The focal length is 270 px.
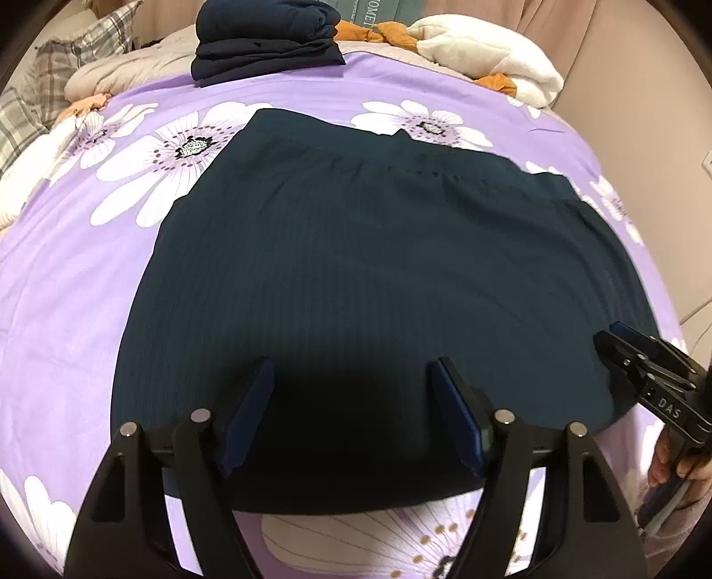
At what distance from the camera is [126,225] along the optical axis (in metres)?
0.17

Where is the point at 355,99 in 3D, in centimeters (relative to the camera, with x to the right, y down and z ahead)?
(-0.2, -30.9, 36.8)

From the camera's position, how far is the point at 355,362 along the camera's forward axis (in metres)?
0.12

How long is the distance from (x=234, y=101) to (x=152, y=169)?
0.18 metres

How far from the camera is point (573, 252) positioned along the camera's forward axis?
0.21 metres

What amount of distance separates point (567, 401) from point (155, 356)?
0.24 meters

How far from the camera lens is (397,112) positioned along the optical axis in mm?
367

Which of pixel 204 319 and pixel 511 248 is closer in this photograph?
pixel 204 319

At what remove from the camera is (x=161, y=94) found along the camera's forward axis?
331 mm

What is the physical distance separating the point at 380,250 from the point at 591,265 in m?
0.23

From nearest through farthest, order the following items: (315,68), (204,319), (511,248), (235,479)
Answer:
(235,479) → (204,319) → (511,248) → (315,68)

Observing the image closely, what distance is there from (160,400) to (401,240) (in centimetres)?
16.9

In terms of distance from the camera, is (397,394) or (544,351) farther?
(544,351)

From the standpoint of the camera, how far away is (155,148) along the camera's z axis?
0.740 feet

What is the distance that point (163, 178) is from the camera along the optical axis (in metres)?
0.21

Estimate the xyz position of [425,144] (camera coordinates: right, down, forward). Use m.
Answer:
(0.077, -0.165, 0.271)

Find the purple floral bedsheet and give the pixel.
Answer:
[67,276]

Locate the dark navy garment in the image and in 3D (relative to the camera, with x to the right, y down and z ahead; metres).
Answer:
(378, 276), at (0.012, -0.008, 0.157)

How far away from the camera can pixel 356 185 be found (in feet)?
0.66
